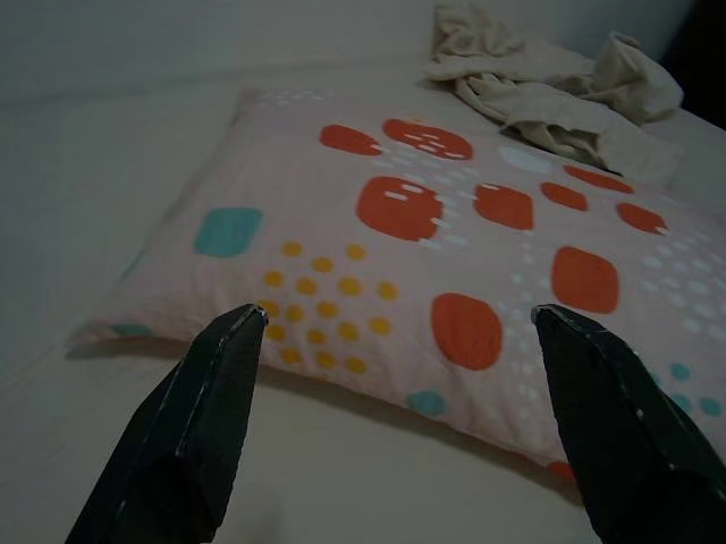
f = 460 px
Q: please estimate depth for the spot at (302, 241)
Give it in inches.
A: Its depth is about 14.2 inches.
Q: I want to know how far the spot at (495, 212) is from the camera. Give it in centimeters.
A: The depth is 40.7 centimeters.
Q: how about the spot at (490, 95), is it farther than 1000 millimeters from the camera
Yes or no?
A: no
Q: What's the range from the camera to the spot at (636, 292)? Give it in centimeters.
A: 38.2 centimeters or so.
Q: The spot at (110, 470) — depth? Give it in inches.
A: Approximately 2.6 inches.
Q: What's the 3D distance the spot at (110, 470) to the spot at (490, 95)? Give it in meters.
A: About 0.910 meters apart.
